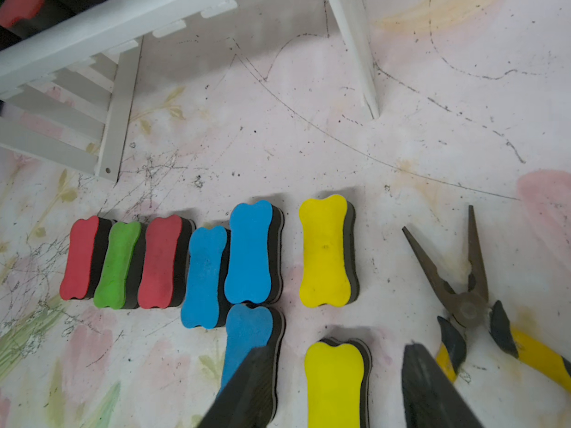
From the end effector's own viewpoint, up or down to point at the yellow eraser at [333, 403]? down
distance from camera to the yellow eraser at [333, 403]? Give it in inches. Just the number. 7.3
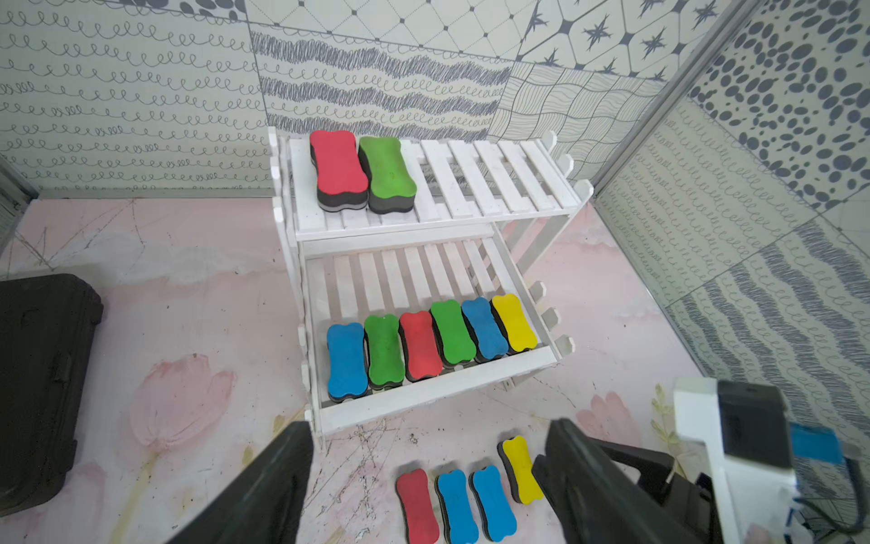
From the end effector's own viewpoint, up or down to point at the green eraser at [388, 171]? up
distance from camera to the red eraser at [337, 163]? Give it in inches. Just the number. 9.5
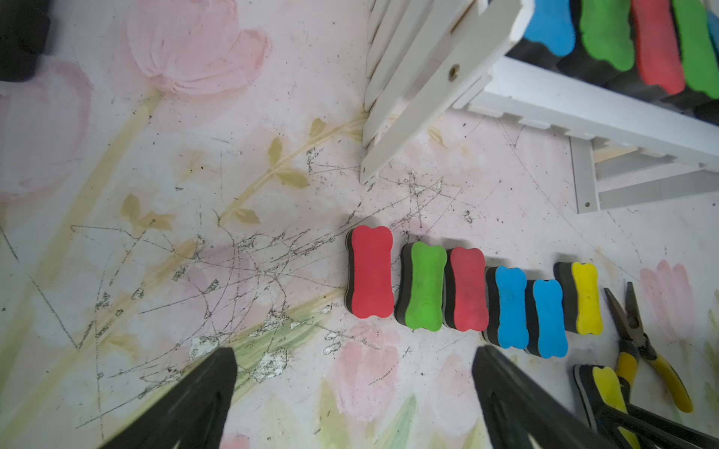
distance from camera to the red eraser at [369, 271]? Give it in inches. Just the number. 8.3
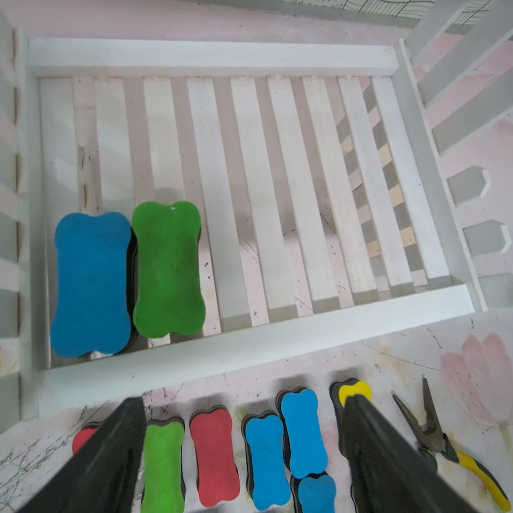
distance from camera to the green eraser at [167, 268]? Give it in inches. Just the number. 6.2
